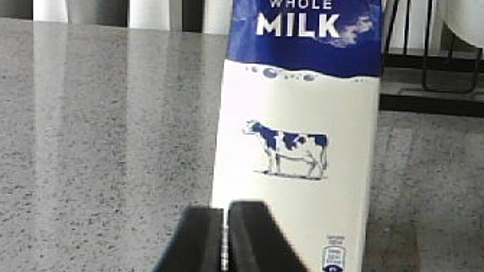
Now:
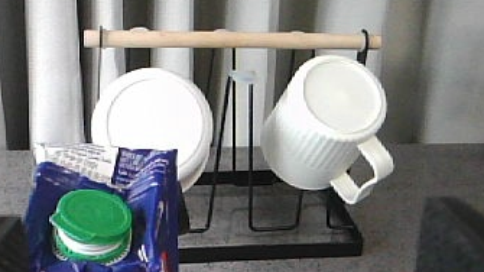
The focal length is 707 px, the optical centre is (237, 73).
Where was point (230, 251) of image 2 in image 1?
[402, 100]
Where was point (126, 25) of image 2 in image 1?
out of view
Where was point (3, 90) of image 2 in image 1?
out of view
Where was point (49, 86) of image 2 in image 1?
out of view
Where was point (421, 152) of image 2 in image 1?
out of view
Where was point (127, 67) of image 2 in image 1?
out of view
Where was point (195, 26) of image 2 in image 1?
out of view
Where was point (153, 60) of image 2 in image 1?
out of view
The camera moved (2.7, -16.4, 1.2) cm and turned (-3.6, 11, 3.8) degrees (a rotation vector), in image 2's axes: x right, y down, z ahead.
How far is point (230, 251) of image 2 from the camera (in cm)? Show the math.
Same point in image 1: (402, 100)
Lens distortion: small
With the camera's turn undone = (402, 100) rotated by (3.6, -11, -3.8) degrees = (263, 49)
Parallax in y = 49 - 251 = -202 px
Pixels from centre = 49 - 73 = -24 px
Depth = (focal length · move down - pixels from centre · move ahead) / parallax = (707 · (-16.4) - (-24) · 1.2) / (-202) = (-11594.8 - (-28.8)) / (-202) = -11566 / (-202) = 57.3 cm
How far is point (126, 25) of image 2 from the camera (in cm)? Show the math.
Same point in image 1: out of view, so can't triangulate
Depth by eye ≈ 71.9 cm
